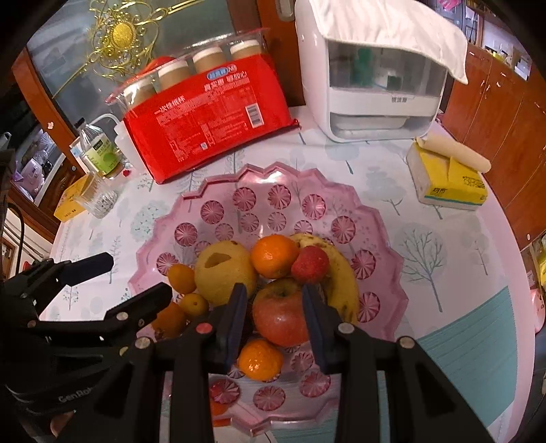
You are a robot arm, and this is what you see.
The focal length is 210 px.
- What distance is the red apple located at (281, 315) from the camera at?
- 0.167 m.
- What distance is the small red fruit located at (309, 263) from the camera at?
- 0.168 m.
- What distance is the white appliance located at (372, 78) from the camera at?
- 0.224 m.
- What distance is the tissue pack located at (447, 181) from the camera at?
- 0.214 m.
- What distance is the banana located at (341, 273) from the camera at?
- 0.178 m.
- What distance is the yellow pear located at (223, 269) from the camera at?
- 0.189 m.
